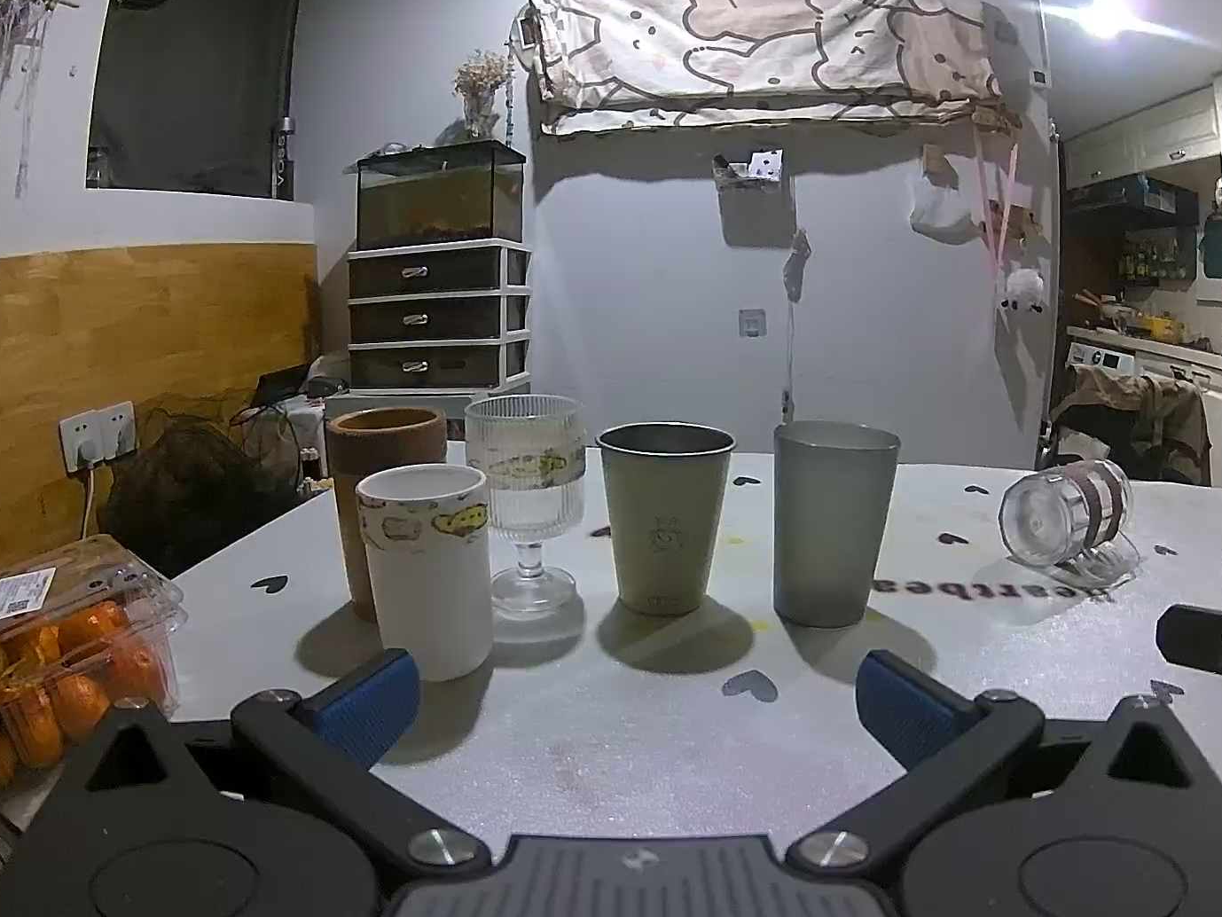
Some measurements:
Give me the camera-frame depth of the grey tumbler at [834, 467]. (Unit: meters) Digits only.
0.35
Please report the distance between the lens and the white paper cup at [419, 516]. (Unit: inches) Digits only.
11
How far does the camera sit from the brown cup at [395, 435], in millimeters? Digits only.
344
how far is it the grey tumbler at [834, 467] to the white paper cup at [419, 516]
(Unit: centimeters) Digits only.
21
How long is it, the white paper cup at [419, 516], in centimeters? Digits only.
11
